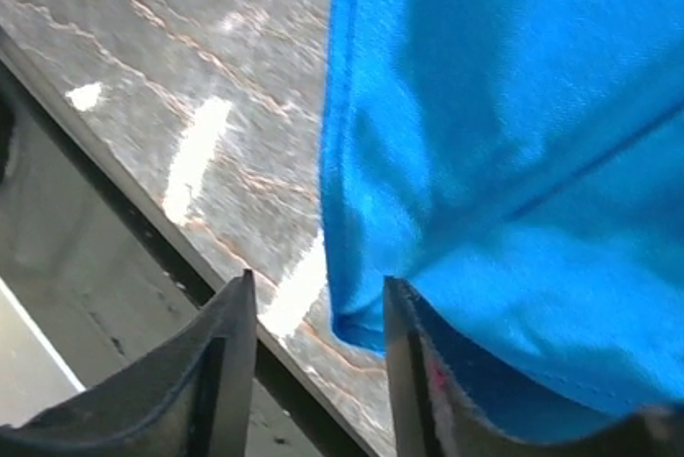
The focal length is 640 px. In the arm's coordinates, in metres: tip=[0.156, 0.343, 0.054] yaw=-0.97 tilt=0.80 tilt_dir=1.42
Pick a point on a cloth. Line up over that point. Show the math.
Cloth: pixel (589, 112)
Going straight down, the gripper lands at: (405, 236)
Error right in the image ≈ 0.045 m
Error up in the image ≈ 0.041 m
Image right, in the arm's axes = (cos(yaw), sin(yaw)) = (cos(-0.97), sin(-0.97)) = (0.565, -0.825)
Image up, in the arm's axes = (-sin(yaw), cos(yaw)) = (0.825, 0.565)
Move = error right × image right + error up × image up = 0.045 × (0.565, -0.825) + 0.041 × (0.825, 0.565) = (0.059, -0.014) m
New position = tip + move = (0.156, 0.343) + (0.059, -0.014) = (0.215, 0.329) m
Length of the move = √(0.059² + (-0.014)²) = 0.061 m
Lined up before moving (within 0.02 m)? 0.061 ≥ 0.02, so no
